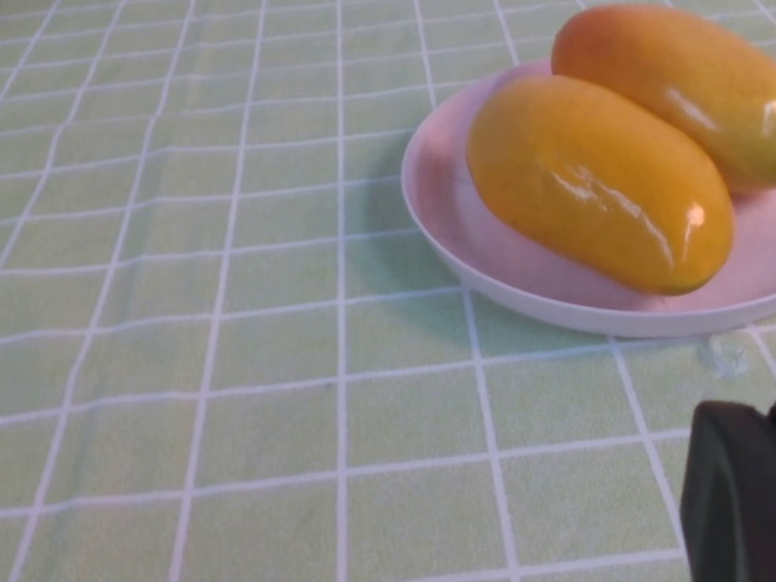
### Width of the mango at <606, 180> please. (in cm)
6.1 centimetres

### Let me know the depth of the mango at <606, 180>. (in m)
0.281 metres

